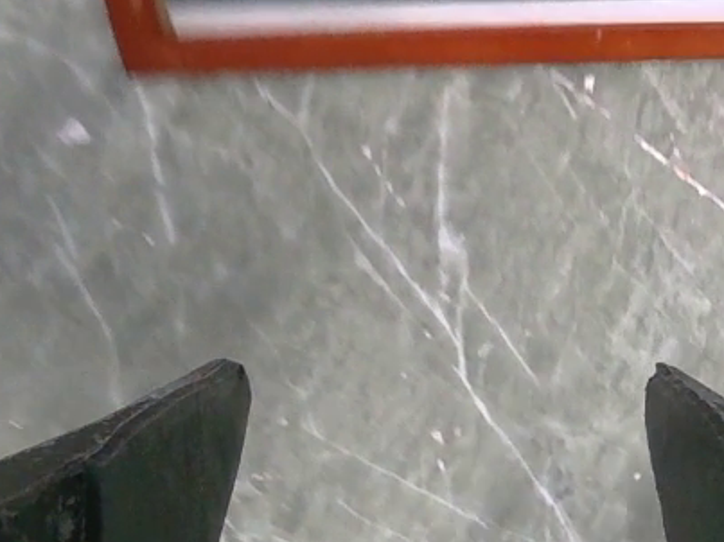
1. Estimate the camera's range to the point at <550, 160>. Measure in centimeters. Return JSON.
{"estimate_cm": 40.0}
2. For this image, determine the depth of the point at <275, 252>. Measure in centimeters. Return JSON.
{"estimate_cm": 38.0}
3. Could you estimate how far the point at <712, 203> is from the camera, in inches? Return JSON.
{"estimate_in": 15.8}
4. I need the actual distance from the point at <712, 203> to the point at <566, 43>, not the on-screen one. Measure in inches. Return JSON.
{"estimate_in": 4.6}
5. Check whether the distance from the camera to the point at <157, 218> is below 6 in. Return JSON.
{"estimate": false}
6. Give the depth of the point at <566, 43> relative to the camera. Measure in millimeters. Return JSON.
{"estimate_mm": 399}
